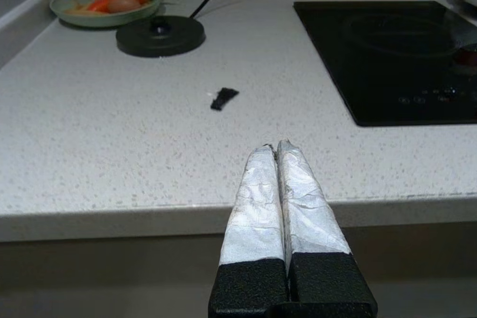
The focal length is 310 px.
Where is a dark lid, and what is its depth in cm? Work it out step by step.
Position in the image: (157, 36)
Endpoints: (116, 40), (203, 32)
Size in the image = √((203 − 116)² + (40 − 32)²) = 87 px
Real size ≈ 13.4 cm
Distance = focal length × real size / size in the image = 310 × 13.4 / 87 = 47.7 cm
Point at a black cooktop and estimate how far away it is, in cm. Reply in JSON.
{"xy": [423, 71], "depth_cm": 42.2}
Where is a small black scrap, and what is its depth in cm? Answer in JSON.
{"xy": [226, 93], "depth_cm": 38.1}
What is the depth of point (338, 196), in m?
0.27
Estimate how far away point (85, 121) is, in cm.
34.0
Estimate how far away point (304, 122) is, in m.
0.34
